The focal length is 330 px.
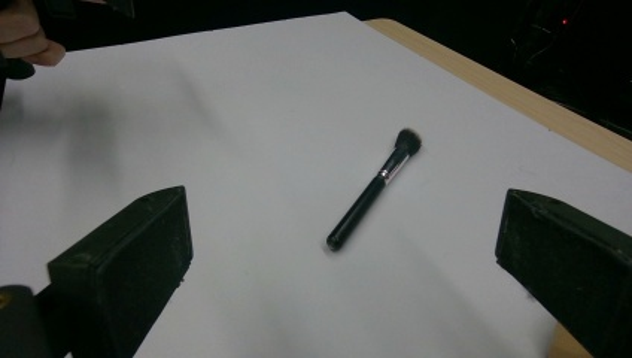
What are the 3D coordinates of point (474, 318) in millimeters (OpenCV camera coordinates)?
(95, 84, 193)

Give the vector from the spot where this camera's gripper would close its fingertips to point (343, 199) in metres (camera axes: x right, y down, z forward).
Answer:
(0.013, 0.010, 0.146)

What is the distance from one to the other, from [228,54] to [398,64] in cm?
23.2

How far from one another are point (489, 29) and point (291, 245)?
1.587 metres

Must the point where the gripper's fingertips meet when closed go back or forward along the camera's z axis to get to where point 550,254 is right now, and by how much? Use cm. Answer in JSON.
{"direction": "back", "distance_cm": 3.7}

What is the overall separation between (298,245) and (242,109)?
0.596ft

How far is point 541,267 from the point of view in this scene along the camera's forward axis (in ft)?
0.257

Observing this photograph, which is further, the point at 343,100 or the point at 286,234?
the point at 343,100

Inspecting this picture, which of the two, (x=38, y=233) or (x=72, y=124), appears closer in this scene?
(x=38, y=233)

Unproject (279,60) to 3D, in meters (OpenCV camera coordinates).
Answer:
(-0.048, -0.159, 0.435)

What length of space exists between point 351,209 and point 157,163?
0.173 meters

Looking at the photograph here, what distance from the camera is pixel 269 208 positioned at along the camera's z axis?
0.249 metres

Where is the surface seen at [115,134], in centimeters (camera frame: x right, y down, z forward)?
(-19.0, -4.1, 30.7)

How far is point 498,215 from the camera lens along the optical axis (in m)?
0.251

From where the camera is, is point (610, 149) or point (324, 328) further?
point (610, 149)

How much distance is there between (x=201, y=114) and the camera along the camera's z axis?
336 mm

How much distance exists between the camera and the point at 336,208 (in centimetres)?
25.1

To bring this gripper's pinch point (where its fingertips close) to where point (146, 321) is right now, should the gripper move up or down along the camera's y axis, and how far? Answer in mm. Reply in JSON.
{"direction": "down", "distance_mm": 20}

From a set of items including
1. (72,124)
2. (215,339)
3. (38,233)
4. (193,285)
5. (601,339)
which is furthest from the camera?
(72,124)

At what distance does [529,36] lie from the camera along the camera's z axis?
5.399 ft

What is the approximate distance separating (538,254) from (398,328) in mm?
128

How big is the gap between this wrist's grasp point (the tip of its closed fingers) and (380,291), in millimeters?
116

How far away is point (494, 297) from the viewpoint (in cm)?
20.3

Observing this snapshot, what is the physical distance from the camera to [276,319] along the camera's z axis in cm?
18.9

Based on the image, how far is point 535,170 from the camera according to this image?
0.952ft

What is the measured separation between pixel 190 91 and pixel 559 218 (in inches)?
14.60

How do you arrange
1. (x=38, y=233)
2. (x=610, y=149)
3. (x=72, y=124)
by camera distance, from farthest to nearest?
1. (x=610, y=149)
2. (x=72, y=124)
3. (x=38, y=233)
